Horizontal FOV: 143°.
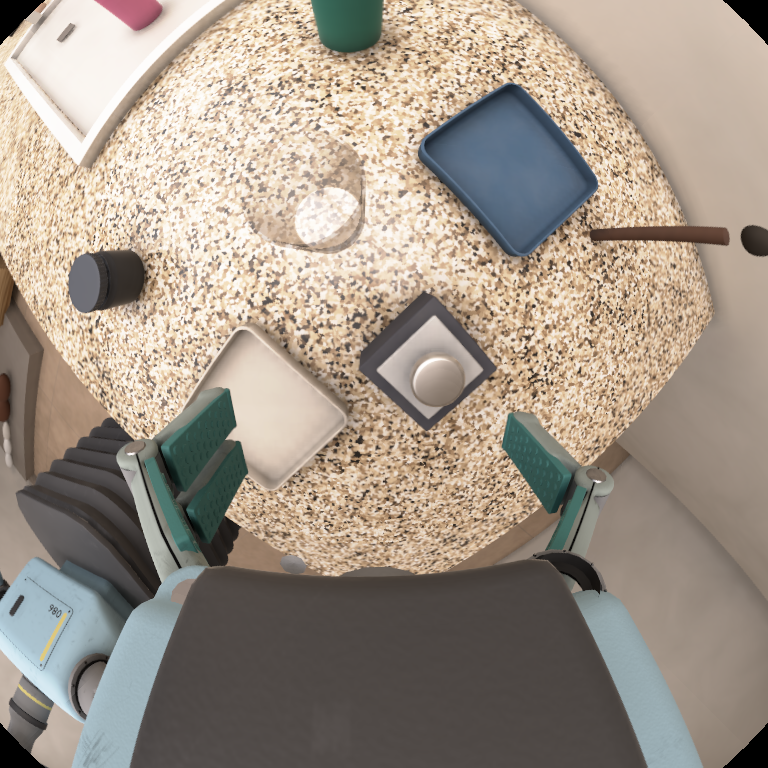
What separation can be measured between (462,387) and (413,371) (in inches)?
1.62

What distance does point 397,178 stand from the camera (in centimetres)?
25.2

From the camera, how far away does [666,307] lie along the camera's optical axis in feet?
1.00

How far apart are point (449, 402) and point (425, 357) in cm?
4.1

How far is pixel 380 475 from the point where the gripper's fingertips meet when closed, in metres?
0.26

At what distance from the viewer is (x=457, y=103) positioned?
8.64 inches

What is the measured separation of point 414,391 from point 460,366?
4.0 centimetres

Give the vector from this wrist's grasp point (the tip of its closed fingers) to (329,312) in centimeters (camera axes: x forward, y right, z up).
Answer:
(16.7, -4.9, 9.3)

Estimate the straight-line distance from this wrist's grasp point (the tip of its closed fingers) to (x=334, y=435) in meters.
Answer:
0.20

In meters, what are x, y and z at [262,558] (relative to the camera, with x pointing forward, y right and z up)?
(1.714, -0.806, -1.158)

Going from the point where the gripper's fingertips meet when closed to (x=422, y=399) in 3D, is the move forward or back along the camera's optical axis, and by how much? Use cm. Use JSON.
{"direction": "forward", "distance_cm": 10.8}

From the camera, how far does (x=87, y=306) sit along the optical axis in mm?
202

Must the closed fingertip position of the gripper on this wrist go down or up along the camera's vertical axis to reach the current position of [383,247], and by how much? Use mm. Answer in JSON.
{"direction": "up", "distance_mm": 153}

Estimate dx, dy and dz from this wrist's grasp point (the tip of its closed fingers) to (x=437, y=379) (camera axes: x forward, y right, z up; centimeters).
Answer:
(10.2, 4.6, 2.5)

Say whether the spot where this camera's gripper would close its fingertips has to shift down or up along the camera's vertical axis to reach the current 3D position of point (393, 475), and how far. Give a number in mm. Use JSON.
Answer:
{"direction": "down", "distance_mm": 92}

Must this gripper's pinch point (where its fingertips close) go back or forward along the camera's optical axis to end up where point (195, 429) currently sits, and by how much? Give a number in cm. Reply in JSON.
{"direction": "back", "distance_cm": 3.9}

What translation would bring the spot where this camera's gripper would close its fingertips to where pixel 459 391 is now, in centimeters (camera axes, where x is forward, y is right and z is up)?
(10.7, 6.4, 1.6)

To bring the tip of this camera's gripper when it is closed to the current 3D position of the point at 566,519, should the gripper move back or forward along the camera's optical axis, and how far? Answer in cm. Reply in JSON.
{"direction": "back", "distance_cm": 6.3}

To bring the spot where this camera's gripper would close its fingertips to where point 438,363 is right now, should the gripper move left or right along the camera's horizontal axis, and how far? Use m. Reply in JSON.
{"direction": "right", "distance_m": 0.046}

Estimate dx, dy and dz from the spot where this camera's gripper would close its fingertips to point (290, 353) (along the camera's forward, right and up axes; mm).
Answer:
(180, -92, 53)
